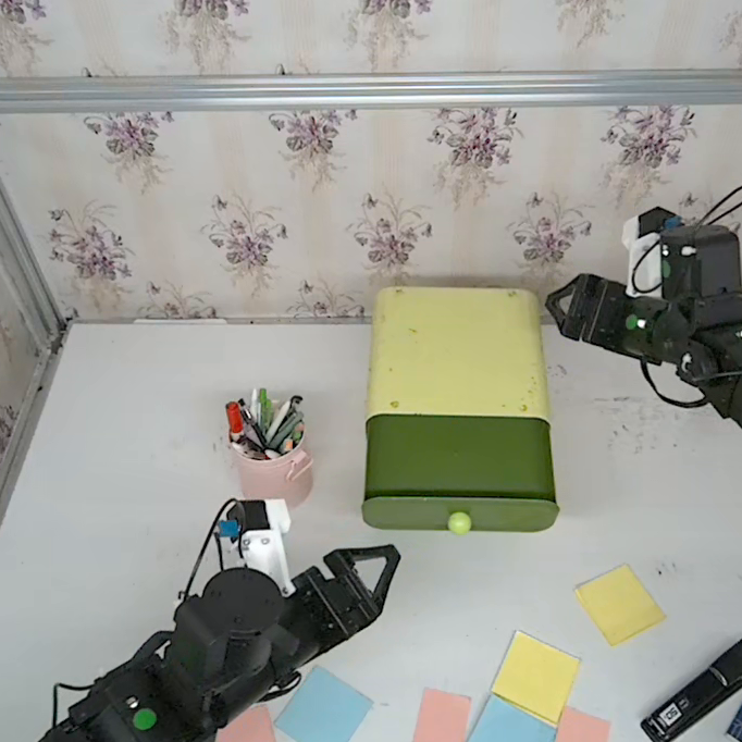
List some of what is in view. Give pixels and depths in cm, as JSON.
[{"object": "pens in cup", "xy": [258, 424], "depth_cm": 98.4}]
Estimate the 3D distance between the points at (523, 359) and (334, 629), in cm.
39.2
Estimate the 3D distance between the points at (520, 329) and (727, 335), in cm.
30.3
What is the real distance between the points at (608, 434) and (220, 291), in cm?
61.7
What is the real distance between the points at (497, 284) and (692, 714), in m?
0.674
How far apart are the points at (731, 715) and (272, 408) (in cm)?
62.3
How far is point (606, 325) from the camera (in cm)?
78.1
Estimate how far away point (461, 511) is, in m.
0.804
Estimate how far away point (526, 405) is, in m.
0.840
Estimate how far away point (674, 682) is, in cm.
88.0
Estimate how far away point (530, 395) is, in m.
0.850
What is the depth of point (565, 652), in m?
0.898
